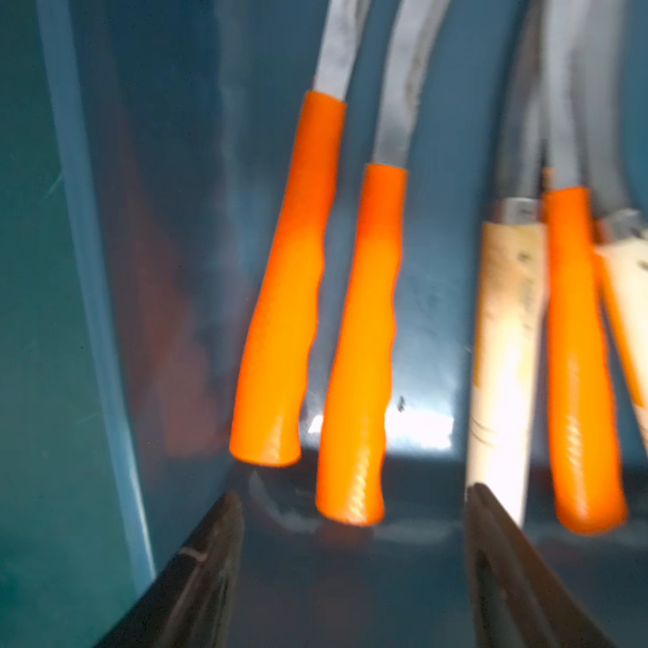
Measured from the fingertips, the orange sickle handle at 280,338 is three inches away.
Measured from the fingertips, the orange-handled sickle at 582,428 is five inches away.
